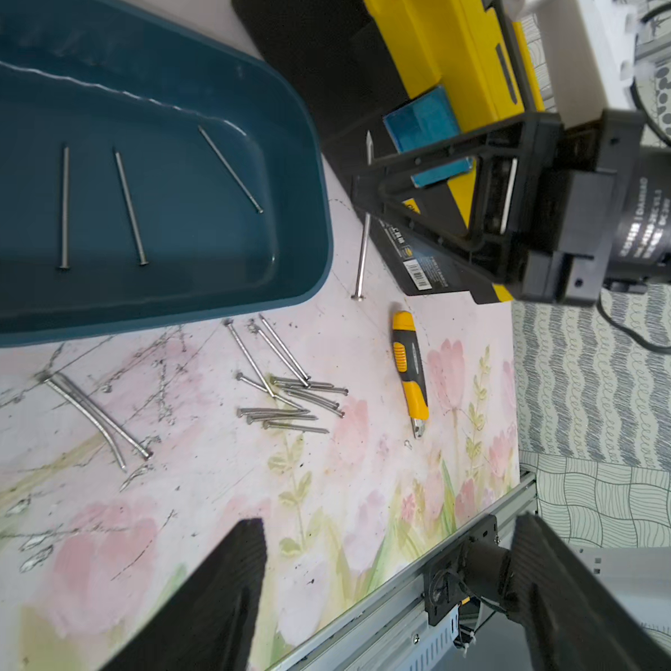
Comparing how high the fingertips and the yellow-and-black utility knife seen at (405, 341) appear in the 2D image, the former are lower.
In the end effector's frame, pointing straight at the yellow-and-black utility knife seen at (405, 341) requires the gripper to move down.
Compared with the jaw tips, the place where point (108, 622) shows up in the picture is lower.
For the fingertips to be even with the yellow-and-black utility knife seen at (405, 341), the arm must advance 33.7 centimetres.
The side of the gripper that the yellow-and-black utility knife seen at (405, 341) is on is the right.
